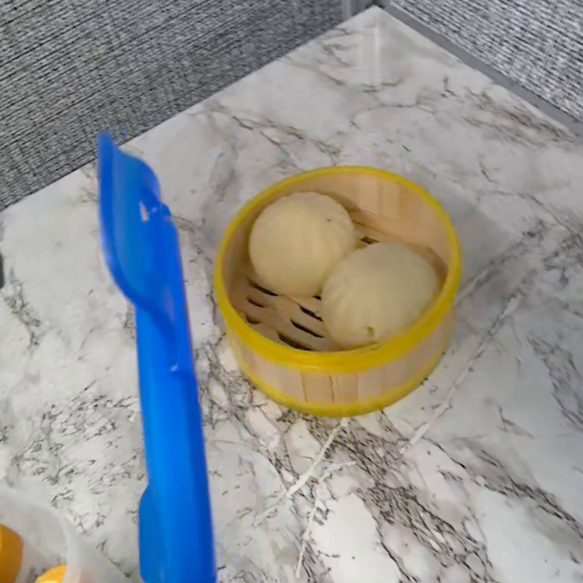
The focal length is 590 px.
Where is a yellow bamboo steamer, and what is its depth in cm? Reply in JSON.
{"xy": [341, 378], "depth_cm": 36.4}
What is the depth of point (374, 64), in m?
0.607
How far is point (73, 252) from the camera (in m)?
0.557
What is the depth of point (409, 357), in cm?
36.1
